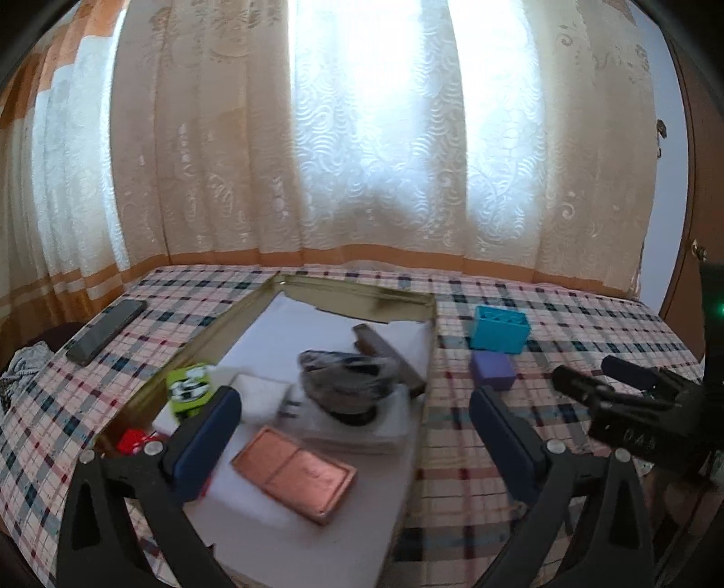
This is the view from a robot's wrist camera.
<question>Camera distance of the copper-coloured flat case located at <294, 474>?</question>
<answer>about 14.4 cm</answer>
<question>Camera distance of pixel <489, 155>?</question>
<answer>about 34.2 cm</answer>
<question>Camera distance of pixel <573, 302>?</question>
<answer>about 38.5 cm</answer>
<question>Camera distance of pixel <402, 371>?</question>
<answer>about 21.6 cm</answer>
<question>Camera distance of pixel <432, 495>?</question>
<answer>about 15.1 cm</answer>
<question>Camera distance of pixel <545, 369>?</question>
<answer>about 25.2 cm</answer>
